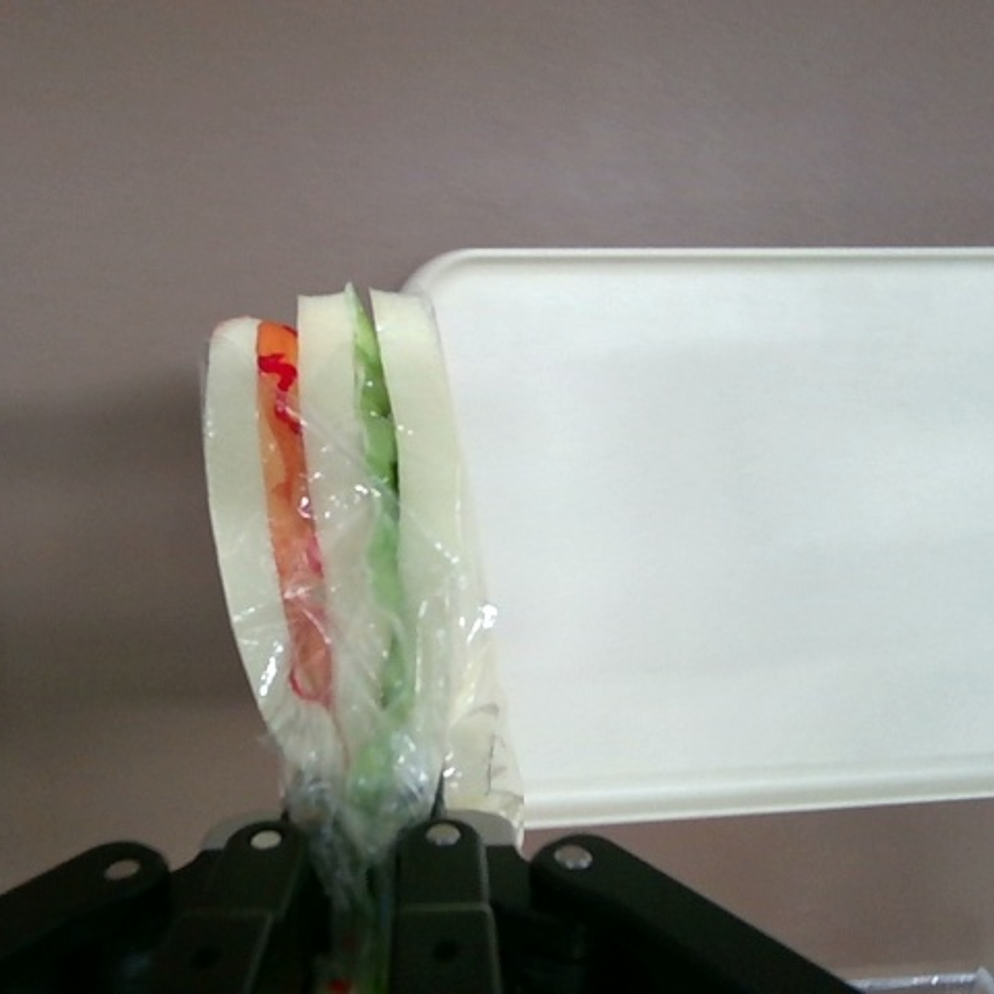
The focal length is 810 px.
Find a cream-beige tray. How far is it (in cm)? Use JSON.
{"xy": [806, 518], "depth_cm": 36.6}
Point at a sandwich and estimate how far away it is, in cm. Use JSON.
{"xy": [342, 558], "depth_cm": 13.2}
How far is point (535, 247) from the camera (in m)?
0.329
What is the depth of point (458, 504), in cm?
13.7
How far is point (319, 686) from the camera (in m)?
0.126
